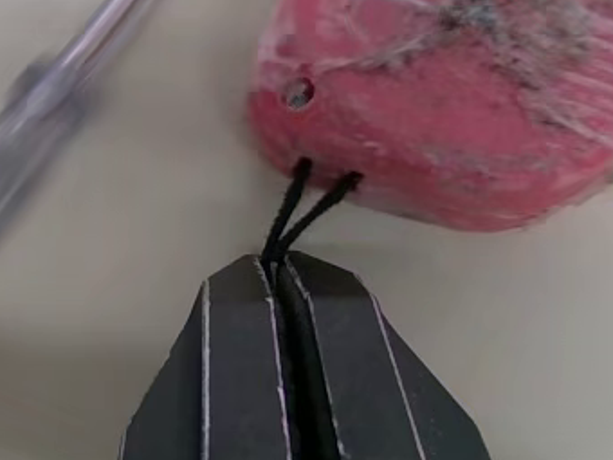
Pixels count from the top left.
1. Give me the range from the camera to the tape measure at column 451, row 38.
10.4 cm
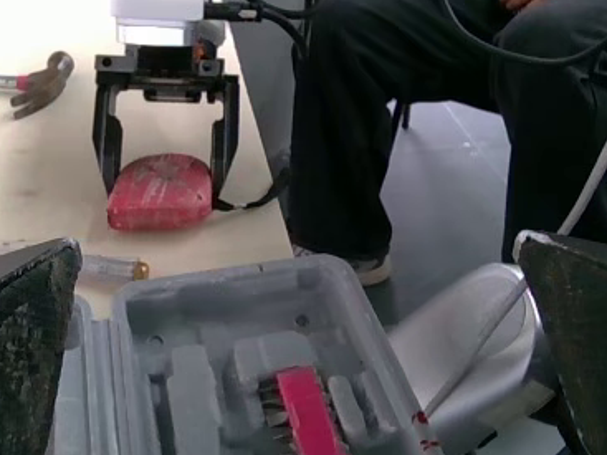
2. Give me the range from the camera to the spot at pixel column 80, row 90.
48.4 cm
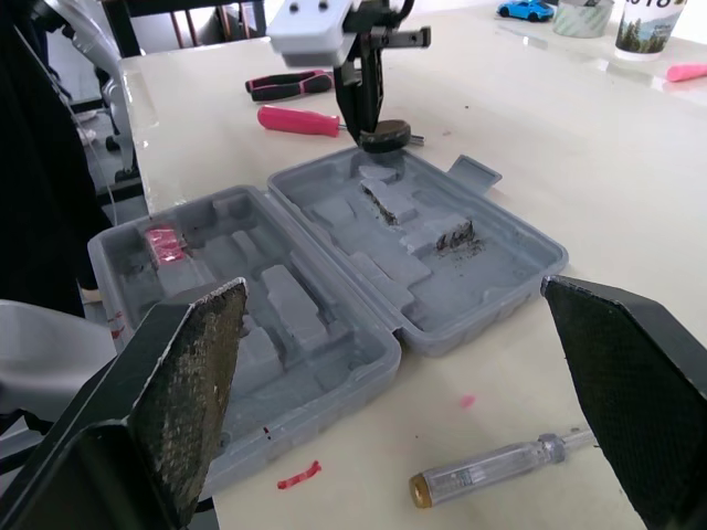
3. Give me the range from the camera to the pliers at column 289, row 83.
52.1 cm
